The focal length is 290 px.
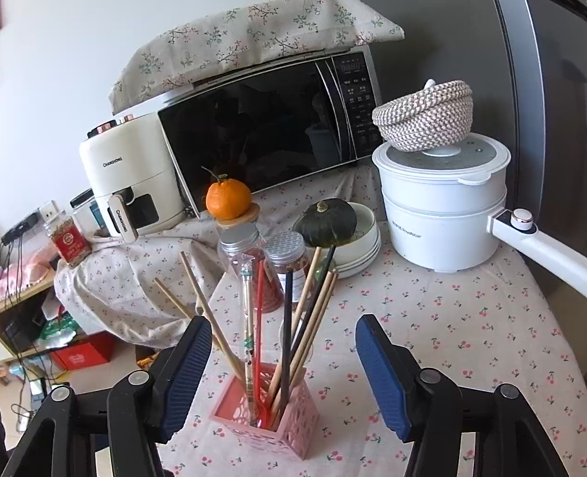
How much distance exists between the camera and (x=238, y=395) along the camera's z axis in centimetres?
26.4

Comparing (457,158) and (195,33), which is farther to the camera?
(195,33)

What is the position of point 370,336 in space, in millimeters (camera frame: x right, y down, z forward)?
(28, 36, 99)

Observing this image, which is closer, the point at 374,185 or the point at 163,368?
the point at 163,368

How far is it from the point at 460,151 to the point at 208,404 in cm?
53.0

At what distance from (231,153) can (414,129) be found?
355mm

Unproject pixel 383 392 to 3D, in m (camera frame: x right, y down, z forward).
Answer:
(0.030, 0.050, 0.081)

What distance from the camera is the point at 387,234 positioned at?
562mm

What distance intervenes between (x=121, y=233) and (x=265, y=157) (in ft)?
1.197

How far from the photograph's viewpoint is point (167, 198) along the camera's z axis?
643 millimetres

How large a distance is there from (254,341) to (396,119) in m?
0.352

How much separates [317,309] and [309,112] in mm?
457

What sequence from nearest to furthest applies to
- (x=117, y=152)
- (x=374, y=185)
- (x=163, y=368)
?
(x=163, y=368) → (x=117, y=152) → (x=374, y=185)

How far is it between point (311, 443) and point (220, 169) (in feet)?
1.671

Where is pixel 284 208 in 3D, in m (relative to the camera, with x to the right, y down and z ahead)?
(-0.021, -0.069, 0.667)

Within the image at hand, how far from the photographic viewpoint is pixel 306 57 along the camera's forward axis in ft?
1.639

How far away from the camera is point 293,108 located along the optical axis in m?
0.539

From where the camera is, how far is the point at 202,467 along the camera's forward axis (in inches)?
10.03

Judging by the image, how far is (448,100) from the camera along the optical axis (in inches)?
12.93

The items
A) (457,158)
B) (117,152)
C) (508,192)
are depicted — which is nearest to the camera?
(457,158)

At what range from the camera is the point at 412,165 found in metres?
0.389

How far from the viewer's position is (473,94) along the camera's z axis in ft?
1.509

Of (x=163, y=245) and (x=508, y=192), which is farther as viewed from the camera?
(x=163, y=245)
